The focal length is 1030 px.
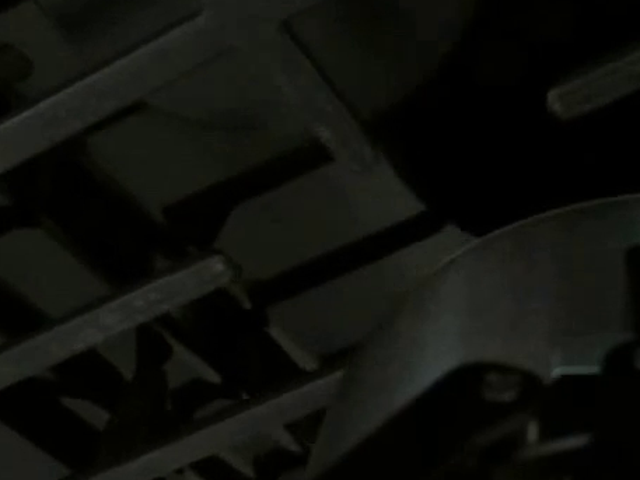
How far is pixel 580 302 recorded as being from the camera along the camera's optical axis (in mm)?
174

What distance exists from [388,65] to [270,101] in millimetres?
30

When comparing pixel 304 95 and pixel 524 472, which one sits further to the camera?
pixel 304 95

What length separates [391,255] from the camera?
301 mm

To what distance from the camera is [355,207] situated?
0.956 ft

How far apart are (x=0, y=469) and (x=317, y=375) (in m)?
0.119

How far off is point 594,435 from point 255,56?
12.4 centimetres

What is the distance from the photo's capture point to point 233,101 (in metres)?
0.264

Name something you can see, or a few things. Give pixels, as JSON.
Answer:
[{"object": "silver pot", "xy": [521, 300]}]

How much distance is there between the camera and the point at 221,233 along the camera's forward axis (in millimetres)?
304

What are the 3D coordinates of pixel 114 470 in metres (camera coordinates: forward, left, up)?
(0.323, 0.057, -0.067)

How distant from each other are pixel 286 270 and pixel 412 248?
0.038 meters

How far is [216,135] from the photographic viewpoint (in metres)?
0.280

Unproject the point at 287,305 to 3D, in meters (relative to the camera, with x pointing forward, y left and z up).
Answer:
(0.319, 0.009, -0.020)

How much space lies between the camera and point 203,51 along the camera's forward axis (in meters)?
0.218

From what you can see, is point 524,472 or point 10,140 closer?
point 524,472

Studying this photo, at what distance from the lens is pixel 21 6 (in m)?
0.277
